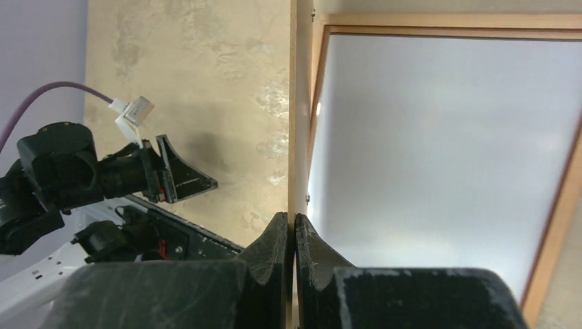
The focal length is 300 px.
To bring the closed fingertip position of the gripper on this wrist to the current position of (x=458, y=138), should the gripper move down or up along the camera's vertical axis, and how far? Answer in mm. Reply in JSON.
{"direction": "up", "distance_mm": 64}

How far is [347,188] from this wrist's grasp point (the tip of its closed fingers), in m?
0.307

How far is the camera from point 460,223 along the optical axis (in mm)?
385

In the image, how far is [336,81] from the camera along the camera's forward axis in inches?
17.03

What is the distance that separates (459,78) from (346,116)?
0.150 m

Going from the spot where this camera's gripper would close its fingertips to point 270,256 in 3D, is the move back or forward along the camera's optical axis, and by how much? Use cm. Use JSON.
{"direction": "back", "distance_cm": 6.1}

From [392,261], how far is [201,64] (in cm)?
46.1

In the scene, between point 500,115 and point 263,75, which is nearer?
point 500,115

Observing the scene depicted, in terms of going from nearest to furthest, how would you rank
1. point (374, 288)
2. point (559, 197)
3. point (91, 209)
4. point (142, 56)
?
point (374, 288)
point (559, 197)
point (142, 56)
point (91, 209)

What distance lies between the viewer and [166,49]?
0.571 metres

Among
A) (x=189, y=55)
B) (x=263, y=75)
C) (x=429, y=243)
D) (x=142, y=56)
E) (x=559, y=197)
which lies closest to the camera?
(x=559, y=197)

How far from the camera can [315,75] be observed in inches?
17.32

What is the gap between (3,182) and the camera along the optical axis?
13.93 inches

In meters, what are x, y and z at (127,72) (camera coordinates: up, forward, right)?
(0.205, 0.627, -0.359)

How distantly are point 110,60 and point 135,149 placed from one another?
33.7 centimetres

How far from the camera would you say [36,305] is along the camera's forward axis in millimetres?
455

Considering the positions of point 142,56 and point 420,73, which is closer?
point 420,73

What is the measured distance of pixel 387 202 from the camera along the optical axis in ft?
1.385

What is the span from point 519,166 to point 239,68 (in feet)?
1.397

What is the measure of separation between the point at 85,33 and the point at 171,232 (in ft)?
1.633

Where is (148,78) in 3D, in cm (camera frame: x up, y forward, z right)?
(18.4, 60.1, -30.1)

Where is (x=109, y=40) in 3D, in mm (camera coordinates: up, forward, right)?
(278, 640, -407)

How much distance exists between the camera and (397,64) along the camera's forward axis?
0.394 metres

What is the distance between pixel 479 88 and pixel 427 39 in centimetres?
8.9

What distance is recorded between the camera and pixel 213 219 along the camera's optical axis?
0.569 meters

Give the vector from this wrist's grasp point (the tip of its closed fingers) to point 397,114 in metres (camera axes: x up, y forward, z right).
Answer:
(0.099, 0.254, 0.138)
